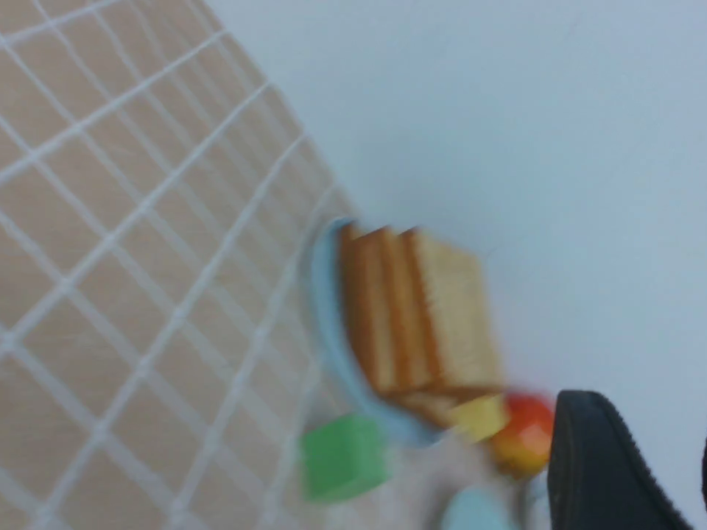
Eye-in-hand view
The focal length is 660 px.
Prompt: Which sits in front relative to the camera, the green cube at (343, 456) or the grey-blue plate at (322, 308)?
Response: The green cube is the nearer one.

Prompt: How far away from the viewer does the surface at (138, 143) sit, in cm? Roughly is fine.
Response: Around 36 cm.

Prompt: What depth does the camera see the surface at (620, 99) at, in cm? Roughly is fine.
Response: Close to 52 cm.

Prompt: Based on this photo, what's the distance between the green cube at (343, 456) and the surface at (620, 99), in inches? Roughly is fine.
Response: Roughly 14 in in a straight line.

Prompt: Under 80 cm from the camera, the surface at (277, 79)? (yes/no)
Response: yes

